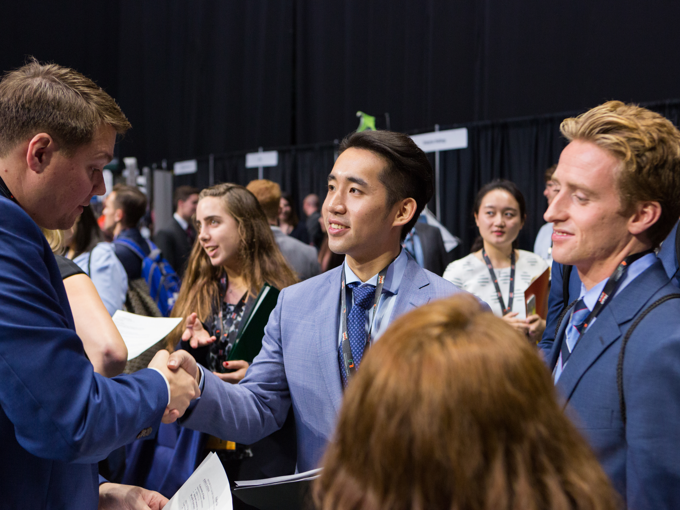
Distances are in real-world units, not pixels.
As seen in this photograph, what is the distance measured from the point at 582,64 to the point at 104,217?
525 centimetres

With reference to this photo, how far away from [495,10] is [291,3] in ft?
12.2

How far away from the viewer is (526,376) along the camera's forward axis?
0.66m

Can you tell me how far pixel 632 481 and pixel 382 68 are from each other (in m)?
7.90

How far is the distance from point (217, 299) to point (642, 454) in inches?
81.7

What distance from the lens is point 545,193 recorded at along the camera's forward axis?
15.2 ft

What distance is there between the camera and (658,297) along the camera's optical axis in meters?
1.15

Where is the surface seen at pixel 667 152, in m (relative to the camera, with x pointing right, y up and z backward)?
(0.71, 0.22, -1.24)

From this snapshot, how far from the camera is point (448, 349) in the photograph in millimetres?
651

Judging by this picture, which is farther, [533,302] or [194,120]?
[194,120]

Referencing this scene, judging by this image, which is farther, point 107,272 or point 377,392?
point 107,272

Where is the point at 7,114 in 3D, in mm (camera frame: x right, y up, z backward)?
(-689, 292, -1204)

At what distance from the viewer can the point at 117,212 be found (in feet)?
13.7

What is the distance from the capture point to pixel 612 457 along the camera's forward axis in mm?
1099

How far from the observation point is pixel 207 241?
2798mm

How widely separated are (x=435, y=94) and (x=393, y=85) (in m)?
0.78

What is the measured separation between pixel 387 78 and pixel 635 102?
3.38 meters

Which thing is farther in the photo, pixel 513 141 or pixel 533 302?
pixel 513 141

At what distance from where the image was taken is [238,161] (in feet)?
31.3

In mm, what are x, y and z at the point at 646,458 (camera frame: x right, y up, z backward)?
(545, -361, -1013)

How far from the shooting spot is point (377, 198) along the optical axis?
174 cm

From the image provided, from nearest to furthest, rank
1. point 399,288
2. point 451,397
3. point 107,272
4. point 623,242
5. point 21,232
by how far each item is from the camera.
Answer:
point 451,397 < point 21,232 < point 623,242 < point 399,288 < point 107,272

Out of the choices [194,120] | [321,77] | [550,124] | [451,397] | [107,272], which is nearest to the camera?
[451,397]
